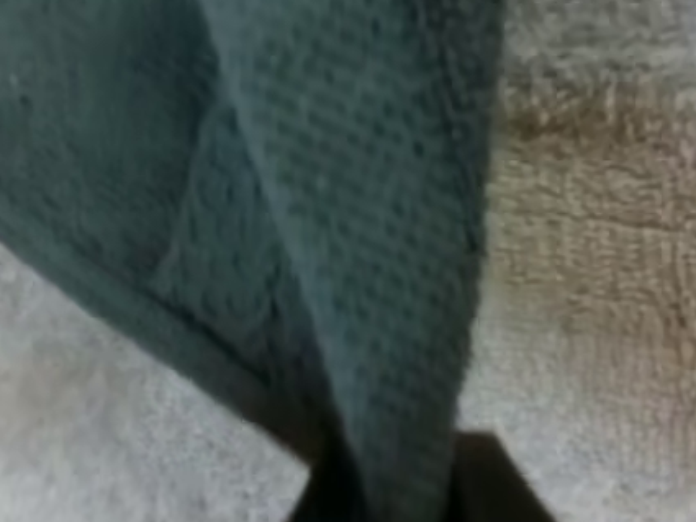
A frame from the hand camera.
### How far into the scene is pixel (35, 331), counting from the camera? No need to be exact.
About 0.24 m

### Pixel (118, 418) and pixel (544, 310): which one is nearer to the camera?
Pixel (544, 310)

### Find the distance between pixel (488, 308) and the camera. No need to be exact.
About 0.19 m

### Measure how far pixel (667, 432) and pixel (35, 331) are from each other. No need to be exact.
About 0.14 m

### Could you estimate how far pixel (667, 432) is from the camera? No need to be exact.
About 0.18 m

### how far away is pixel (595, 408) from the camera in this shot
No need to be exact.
About 0.19 m

